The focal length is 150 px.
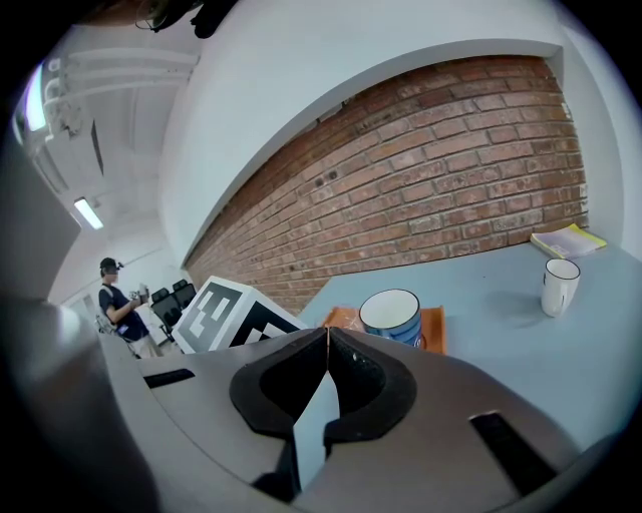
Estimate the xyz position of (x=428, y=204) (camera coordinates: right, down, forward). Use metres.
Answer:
(0.338, -0.172, 0.447)

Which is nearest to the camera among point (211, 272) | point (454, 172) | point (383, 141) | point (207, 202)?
point (454, 172)

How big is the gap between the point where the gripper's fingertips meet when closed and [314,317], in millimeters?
414

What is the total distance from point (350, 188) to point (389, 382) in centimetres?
59.6

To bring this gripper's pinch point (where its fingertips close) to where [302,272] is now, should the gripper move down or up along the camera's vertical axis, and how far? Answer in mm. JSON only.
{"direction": "down", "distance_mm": 43}

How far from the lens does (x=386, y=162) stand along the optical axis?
45.8cm

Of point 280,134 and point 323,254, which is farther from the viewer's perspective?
point 323,254

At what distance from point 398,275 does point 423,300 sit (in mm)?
175

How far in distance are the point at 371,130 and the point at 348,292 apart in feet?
1.949

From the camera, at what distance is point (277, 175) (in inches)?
26.96

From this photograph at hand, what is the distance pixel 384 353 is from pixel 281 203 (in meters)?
0.795

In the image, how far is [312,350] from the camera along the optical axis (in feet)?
0.279

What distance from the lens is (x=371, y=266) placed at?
640 mm

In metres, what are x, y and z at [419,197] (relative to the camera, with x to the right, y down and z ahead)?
(0.308, -0.196, 0.453)

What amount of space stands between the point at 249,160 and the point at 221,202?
0.475m

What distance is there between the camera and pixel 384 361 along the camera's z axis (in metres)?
0.063

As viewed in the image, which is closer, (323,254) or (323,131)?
(323,131)

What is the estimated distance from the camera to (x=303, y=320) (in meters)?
0.491

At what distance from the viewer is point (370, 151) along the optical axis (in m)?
0.465

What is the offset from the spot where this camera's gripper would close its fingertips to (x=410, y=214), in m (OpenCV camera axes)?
(0.296, -0.197, 0.383)

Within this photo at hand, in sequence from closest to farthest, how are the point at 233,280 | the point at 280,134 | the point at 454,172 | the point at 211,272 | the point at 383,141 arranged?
1. the point at 454,172
2. the point at 383,141
3. the point at 280,134
4. the point at 233,280
5. the point at 211,272

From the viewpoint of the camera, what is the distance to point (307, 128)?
0.514m

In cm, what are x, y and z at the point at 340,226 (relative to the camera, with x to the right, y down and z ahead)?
(4.9, -12.2, 63.9)

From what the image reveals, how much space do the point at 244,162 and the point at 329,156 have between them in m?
0.394

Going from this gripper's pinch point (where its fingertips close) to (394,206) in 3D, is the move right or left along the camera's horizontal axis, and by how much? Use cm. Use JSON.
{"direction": "right", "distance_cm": 24.2}

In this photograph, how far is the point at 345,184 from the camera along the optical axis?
1.826ft

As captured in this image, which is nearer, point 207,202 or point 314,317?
point 314,317
